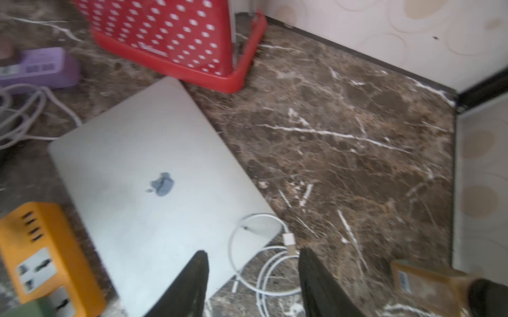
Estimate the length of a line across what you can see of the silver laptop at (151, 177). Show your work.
Actual span ≈ 30.0 cm
Edge pixels: (111, 108), (216, 290)
Span in pixels = √((216 - 111)² + (290 - 108)²) = 210 px
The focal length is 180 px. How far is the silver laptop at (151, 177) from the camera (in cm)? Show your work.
Depth = focal length × actual span / span in pixels = 180 × 30.0 / 210 = 25.7 cm
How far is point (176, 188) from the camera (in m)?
0.258
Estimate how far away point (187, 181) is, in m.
0.262
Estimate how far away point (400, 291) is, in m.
0.240
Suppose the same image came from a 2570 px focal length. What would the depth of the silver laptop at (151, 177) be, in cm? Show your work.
Depth = focal length × actual span / span in pixels = 2570 × 30.0 / 210 = 367.1 cm
